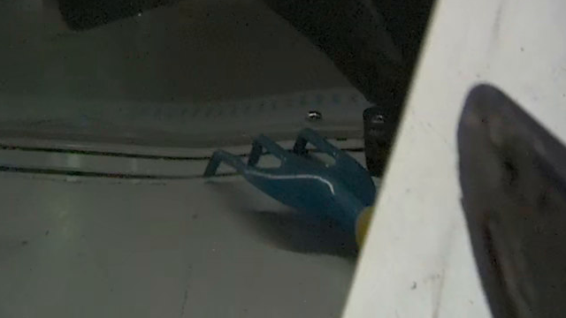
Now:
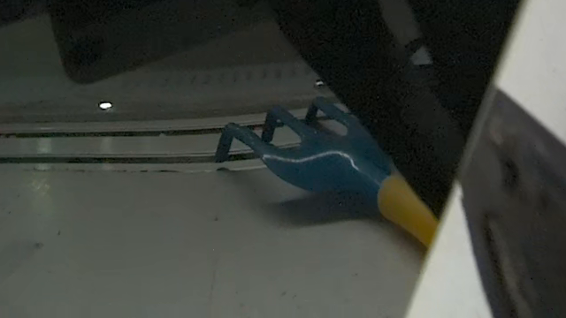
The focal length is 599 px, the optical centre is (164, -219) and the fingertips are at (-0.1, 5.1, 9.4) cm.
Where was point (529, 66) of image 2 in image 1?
[438, 70]
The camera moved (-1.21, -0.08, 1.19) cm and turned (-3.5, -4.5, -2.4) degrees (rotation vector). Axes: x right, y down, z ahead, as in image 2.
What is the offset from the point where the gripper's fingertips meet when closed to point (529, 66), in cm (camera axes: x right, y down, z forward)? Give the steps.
In image 1: (438, 70)
Lens distortion: small
Without the rotation = (438, 70) rotated by (3.5, 4.5, 2.4) degrees = (476, 48)
Shift in x = 476 - 529 = -53 px
Pixels from centre = 476 - 164 = 312 px
Depth = (focal length · move right - pixels from centre · move ahead) / shift = (599 · (-1.21) - 312 · 1.19) / (-53) = (-724.79 - 371.28) / (-53) = -1096.07 / (-53) = 20.7 cm
Right of the camera ≈ 12.6 cm
Down from the camera ≈ 9.3 cm
Offset = (right, down, depth) - fingertips = (12.6, 9.3, 20.7) - (-0.1, 5.1, 9.4) = (12.7, 4.2, 11.3) cm
If I closed now, would that point be between the fingertips? no
